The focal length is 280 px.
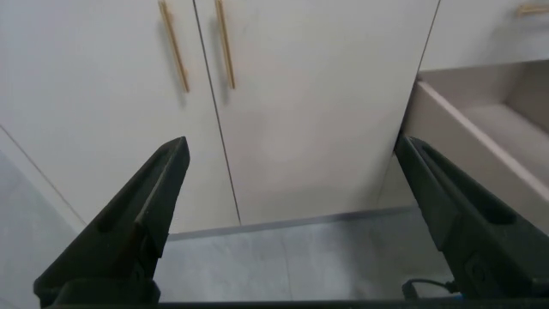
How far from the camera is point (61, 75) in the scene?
0.46 meters

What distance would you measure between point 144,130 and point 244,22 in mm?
287

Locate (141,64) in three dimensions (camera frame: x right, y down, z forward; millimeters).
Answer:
(-222, -155, 470)

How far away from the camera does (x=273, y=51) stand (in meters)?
0.49

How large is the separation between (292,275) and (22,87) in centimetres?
77.3

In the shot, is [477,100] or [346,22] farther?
[477,100]

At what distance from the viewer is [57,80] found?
0.47 m

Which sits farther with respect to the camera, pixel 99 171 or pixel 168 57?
pixel 99 171

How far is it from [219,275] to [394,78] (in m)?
0.72

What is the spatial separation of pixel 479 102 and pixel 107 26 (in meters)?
0.88

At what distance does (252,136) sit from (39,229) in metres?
0.52

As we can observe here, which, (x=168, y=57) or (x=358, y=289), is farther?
(x=358, y=289)

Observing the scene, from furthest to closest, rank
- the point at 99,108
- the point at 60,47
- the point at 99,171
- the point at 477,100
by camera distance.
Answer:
the point at 477,100
the point at 99,171
the point at 99,108
the point at 60,47

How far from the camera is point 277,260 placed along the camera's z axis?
0.88 m

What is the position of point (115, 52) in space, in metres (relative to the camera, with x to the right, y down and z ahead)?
(-0.255, -0.168, 0.451)

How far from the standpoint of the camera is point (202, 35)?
17.90 inches

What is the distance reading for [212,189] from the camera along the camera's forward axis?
0.70 meters

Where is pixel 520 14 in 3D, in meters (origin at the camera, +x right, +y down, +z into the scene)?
(0.430, -0.249, 0.487)

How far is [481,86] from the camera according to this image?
0.73 meters

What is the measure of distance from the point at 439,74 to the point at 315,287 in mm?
663

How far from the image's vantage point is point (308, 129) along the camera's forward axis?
619 mm

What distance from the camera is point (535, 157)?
0.60 m

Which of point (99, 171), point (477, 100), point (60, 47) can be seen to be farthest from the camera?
point (477, 100)
